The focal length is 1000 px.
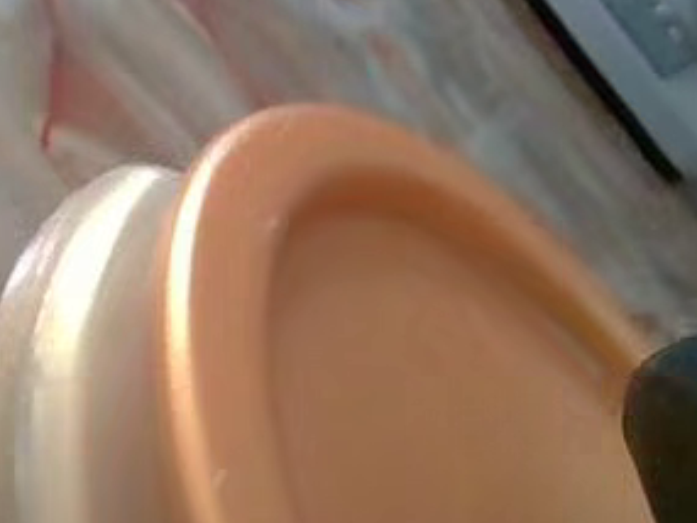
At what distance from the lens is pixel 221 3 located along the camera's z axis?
10.81 inches

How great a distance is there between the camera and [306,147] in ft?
0.38

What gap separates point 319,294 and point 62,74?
4.02 inches

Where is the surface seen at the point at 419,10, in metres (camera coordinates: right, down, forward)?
(0.029, -0.106, 0.435)

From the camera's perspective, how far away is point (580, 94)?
61.8 centimetres

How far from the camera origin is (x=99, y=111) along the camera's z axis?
0.19 meters

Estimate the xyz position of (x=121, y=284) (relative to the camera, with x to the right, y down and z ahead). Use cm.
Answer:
(-2.0, 0.2, 8.4)

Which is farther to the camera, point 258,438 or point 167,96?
point 167,96

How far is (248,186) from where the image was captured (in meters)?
0.10

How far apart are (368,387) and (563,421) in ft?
0.14

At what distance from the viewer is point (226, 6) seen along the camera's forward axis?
0.28m

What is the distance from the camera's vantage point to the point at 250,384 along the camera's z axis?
0.08 metres

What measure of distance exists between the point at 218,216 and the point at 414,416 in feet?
0.14

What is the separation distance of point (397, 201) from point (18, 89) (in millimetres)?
82

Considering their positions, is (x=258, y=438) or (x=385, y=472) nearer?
(x=258, y=438)

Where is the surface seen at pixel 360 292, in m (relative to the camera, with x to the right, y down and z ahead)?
(0.001, 0.004, 0.123)

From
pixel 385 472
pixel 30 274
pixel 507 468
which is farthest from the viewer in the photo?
pixel 507 468

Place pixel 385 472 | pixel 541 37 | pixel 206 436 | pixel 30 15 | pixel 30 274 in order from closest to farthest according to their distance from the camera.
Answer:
pixel 206 436
pixel 30 274
pixel 385 472
pixel 30 15
pixel 541 37

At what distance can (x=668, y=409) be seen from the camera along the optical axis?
98 millimetres

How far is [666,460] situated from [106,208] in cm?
6.0

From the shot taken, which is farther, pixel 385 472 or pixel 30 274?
pixel 385 472

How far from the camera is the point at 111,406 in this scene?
72 mm

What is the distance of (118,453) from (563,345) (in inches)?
3.95
